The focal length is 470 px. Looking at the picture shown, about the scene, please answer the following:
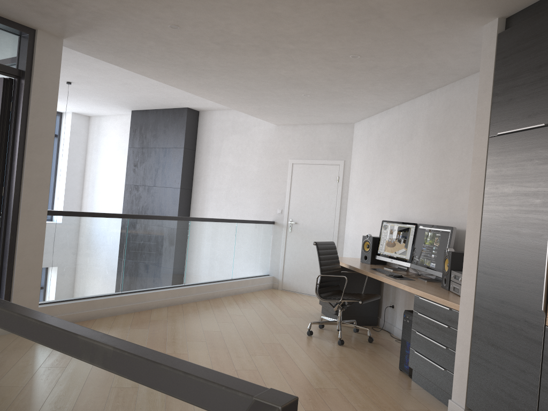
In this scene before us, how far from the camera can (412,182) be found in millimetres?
5300

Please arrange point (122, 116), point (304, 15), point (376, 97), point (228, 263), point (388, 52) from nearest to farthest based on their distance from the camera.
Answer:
point (304, 15) → point (388, 52) → point (376, 97) → point (228, 263) → point (122, 116)

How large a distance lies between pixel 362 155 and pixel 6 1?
4644 millimetres

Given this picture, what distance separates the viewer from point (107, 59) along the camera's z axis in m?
4.94

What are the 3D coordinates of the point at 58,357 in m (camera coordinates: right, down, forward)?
(-0.48, 0.34, 1.05)

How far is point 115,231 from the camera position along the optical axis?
518 cm

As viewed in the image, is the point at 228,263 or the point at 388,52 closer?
the point at 388,52

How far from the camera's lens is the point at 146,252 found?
220 inches

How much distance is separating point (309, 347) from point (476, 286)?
1.95 meters

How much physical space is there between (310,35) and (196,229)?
3.29m

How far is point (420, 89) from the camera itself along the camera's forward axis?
16.5 ft

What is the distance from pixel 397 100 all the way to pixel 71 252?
3953 mm

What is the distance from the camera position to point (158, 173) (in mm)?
8921

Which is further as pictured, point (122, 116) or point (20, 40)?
point (122, 116)

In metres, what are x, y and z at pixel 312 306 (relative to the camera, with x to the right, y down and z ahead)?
(0.53, 1.40, 6.56)

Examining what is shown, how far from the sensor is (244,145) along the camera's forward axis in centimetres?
827

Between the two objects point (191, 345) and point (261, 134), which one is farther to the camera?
point (261, 134)

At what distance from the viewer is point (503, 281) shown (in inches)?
114

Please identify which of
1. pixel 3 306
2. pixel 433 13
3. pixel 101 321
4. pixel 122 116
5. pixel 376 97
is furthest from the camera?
pixel 122 116

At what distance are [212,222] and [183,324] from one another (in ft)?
6.04

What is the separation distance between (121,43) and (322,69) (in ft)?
6.27

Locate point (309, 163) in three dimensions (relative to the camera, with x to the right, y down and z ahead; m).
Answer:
(0.56, -0.67, 7.55)

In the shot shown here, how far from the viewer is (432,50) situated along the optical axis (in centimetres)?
386
